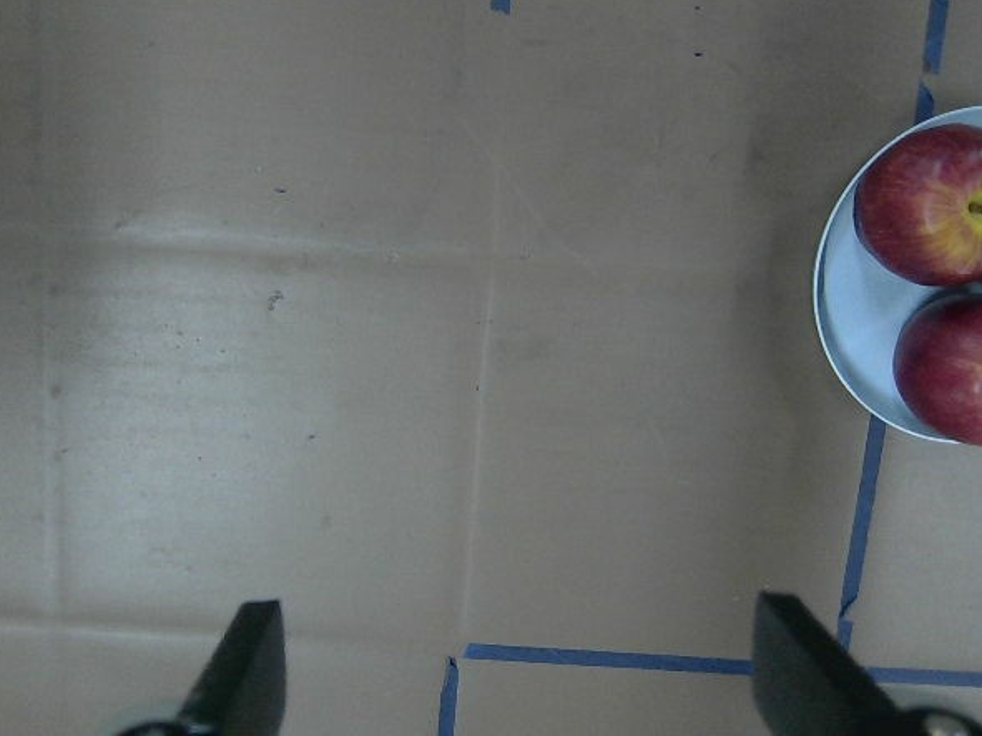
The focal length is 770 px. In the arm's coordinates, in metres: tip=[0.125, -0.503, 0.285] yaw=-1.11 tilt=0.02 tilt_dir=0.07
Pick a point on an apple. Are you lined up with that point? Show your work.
Apple: at (921, 195)
Spot straight below the gripper: (479, 397)
Error right in the picture ≈ 0.205 m
Error up in the picture ≈ 0.101 m
Picture right, in the arm's axes = (cos(yaw), sin(yaw)) = (cos(-1.11), sin(-1.11)) = (0.445, -0.896)
Picture up, in the arm's axes = (-sin(yaw), cos(yaw)) = (0.896, 0.445)
Move = error right × picture right + error up × picture up = 0.205 × (0.445, -0.896) + 0.101 × (0.896, 0.445) = (0.182, -0.139) m
Target = tip + move = (0.125, -0.503) + (0.182, -0.139) = (0.307, -0.642) m
Length of the move = √(0.182² + (-0.139)²) = 0.229 m
Lined up (within 0.02 m)? 0.229 ≥ 0.02, so no
